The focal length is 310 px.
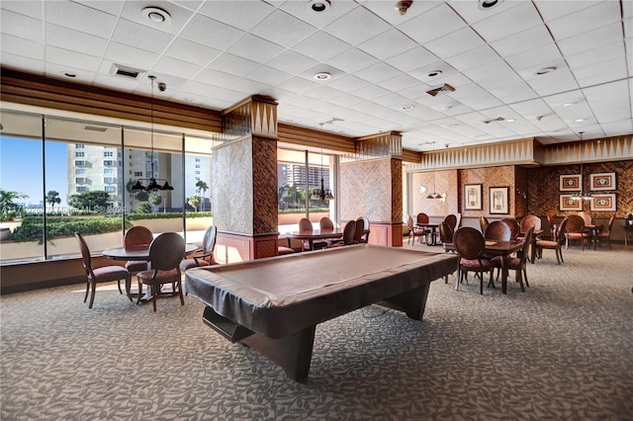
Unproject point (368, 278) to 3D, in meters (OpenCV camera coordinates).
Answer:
(0.44, 0.57, 2.63)

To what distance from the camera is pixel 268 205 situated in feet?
19.9

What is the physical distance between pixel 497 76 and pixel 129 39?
17.0ft

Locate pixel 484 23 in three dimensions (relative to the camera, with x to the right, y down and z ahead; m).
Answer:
(1.84, -2.06, 3.43)

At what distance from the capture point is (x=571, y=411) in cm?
218

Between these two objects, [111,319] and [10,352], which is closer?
[10,352]

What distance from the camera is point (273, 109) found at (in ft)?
20.1

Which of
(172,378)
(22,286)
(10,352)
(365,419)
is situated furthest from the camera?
(22,286)

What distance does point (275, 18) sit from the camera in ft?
10.9

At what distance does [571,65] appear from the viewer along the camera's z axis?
4504mm

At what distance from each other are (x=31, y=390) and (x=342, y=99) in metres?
5.64

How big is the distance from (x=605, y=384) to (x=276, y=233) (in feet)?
16.0

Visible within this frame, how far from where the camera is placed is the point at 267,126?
6027mm

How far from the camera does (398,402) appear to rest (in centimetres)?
231

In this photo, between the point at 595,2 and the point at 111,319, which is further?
the point at 111,319

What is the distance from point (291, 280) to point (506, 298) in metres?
3.72

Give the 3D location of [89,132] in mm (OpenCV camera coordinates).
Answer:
(-4484, -1534, 6160)

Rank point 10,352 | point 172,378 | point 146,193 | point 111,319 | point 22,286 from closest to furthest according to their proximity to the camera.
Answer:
point 172,378
point 10,352
point 111,319
point 22,286
point 146,193

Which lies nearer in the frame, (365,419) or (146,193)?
(365,419)

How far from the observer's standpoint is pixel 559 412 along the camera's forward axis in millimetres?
2168

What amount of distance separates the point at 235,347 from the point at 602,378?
326 cm

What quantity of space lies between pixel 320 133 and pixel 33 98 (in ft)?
19.1

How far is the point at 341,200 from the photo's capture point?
10047 millimetres
